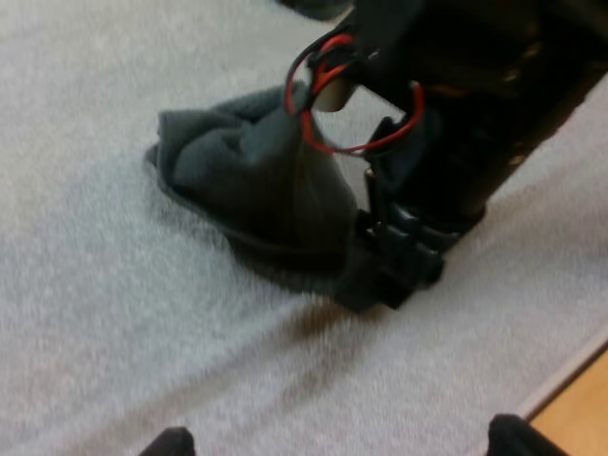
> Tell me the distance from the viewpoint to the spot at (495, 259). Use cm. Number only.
46.6
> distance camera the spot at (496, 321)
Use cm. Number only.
43.5
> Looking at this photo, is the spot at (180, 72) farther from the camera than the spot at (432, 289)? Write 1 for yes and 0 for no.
1
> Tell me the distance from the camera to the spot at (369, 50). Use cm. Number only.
23.3
